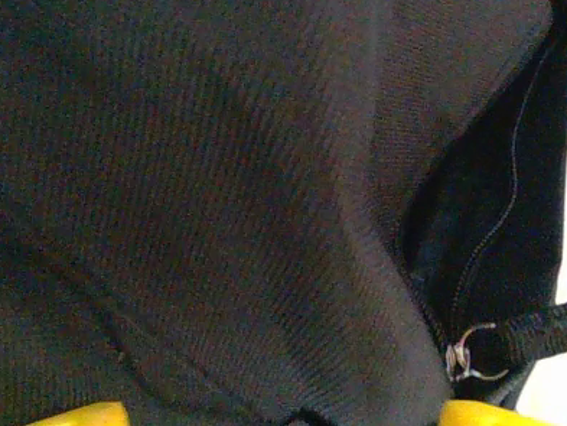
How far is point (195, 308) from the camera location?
99mm

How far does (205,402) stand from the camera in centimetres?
10.8

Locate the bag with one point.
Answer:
(173,135)

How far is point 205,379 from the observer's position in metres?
0.10

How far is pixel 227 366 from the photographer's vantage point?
10.4 cm

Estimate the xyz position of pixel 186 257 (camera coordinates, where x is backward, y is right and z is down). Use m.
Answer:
(-0.095, -0.016, 0.008)

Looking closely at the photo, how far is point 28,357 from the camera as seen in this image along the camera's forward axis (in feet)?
0.30

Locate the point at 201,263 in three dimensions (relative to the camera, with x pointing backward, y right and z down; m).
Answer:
(-0.096, -0.014, 0.009)

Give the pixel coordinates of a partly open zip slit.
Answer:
[491, 221]

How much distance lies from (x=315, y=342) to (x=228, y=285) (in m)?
0.02

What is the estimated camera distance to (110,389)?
100 millimetres

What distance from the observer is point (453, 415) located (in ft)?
0.28

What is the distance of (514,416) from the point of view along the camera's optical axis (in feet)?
0.27
